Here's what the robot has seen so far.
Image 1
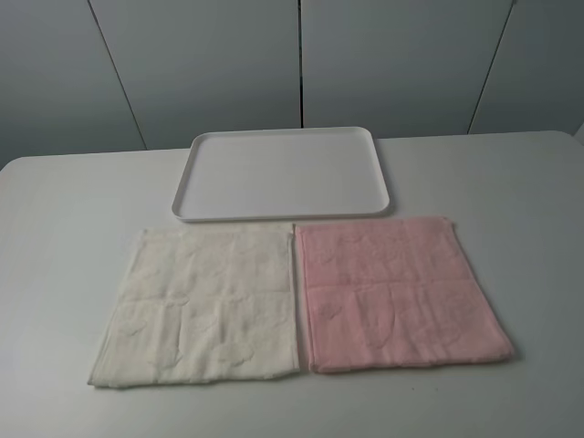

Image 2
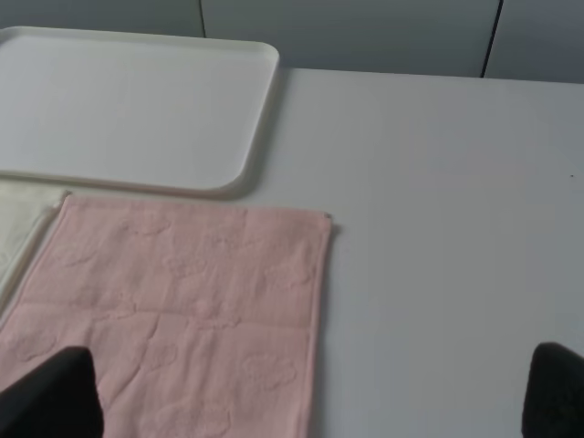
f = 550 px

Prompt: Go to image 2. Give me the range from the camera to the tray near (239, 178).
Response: 50.7cm

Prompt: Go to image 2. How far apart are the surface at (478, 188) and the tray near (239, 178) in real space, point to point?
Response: 21.5cm

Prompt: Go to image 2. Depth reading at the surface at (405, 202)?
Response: 49.1cm

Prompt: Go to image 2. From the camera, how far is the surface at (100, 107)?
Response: 58.0cm

